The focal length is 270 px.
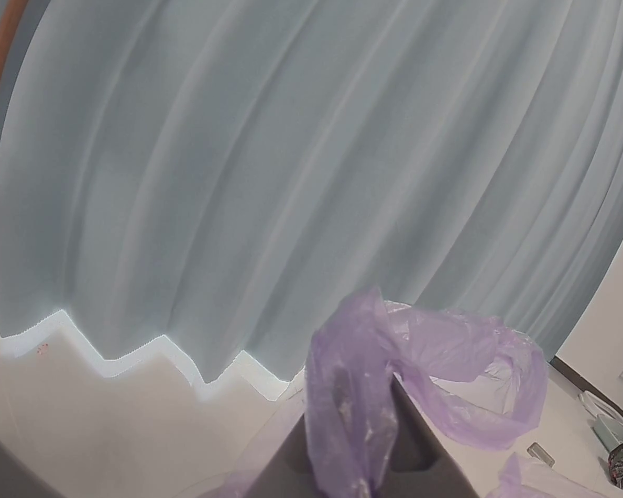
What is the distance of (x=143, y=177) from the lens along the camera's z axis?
33.2cm

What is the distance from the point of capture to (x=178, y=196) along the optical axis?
40.4 centimetres

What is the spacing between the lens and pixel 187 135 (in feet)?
1.147

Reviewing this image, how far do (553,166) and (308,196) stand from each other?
0.777m

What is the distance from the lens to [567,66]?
0.475 meters

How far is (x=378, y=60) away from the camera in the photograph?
415 millimetres

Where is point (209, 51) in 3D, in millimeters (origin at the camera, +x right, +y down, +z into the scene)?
(-137, -242, 284)

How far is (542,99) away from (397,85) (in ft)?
1.684

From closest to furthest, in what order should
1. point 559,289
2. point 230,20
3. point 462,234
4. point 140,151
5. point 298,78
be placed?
point 230,20 < point 140,151 < point 298,78 < point 462,234 < point 559,289

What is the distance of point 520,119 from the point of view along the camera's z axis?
464 mm

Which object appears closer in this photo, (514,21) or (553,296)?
(514,21)

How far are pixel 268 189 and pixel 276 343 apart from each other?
1.142ft

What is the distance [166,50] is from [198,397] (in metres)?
0.592

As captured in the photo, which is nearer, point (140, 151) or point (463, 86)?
point (140, 151)

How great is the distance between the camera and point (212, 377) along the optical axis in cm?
52.8

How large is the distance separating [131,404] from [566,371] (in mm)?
2607

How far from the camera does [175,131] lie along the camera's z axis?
0.326 metres

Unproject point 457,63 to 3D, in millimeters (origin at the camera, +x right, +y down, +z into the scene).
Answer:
(259, -341, 383)

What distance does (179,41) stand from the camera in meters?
0.288

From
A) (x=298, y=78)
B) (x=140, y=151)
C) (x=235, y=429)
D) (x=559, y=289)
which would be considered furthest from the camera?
(x=559, y=289)

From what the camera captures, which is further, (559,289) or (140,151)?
(559,289)

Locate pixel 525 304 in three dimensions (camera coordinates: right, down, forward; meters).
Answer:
(0.885, 0.254, 0.919)

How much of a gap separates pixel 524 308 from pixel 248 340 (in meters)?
1.077
